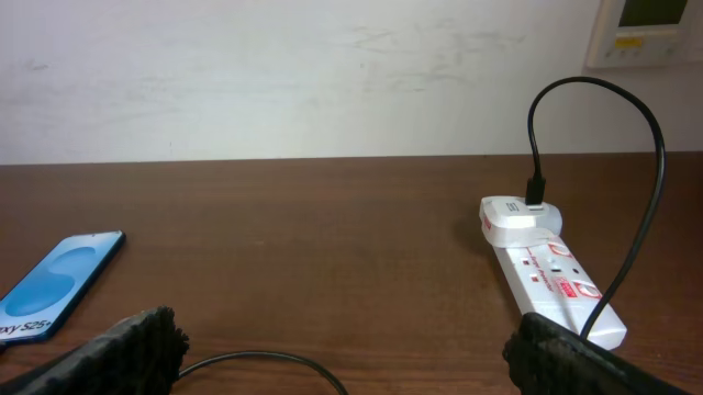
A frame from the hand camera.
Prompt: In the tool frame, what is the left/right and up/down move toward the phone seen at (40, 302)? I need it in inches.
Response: The gripper should go 11.8 inches left and 6.4 inches down.

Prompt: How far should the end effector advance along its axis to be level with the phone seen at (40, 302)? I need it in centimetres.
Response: Approximately 19.4 centimetres.

